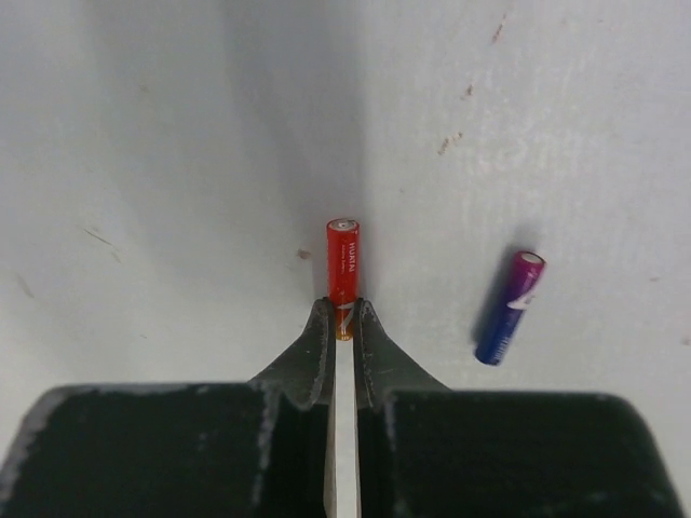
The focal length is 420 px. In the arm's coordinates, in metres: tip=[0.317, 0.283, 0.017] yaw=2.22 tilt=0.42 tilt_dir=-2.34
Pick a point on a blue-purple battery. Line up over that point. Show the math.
Blue-purple battery: at (529, 264)
Spot straight below the gripper: (347, 305)
Gap right in the picture ≈ 0.059 m
Gap up in the picture ≈ 0.021 m
Picture right, in the arm's axes = (cos(yaw), sin(yaw)) = (cos(2.22), sin(2.22)) = (-0.605, 0.797)
Picture up, in the arm's axes = (-sin(yaw), cos(yaw)) = (-0.797, -0.605)
Move = gap right × picture right + gap up × picture up = 0.059 × (-0.605, 0.797) + 0.021 × (-0.797, -0.605) = (-0.052, 0.034) m
Target = tip + move = (0.317, 0.283) + (-0.052, 0.034) = (0.265, 0.317) m
Distance to move = √((-0.052)² + 0.034²) = 0.062 m
Already lined up (within 0.02 m)? 0.062 ≥ 0.02, so no
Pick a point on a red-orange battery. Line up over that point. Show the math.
Red-orange battery: at (341, 231)
Spot straight below the gripper: (347, 305)
Gap right in the picture ≈ 0.000 m
Gap up in the picture ≈ 0.033 m
Picture right, in the arm's axes = (cos(yaw), sin(yaw)) = (cos(2.22), sin(2.22)) = (-0.605, 0.797)
Picture up, in the arm's axes = (-sin(yaw), cos(yaw)) = (-0.797, -0.605)
Move = gap right × picture right + gap up × picture up = 0.000 × (-0.605, 0.797) + 0.033 × (-0.797, -0.605) = (-0.026, -0.020) m
Target = tip + move = (0.317, 0.283) + (-0.026, -0.020) = (0.291, 0.263) m
Distance to move = √((-0.026)² + (-0.020)²) = 0.033 m
Already lined up (within 0.02 m)? 0.033 ≥ 0.02, so no
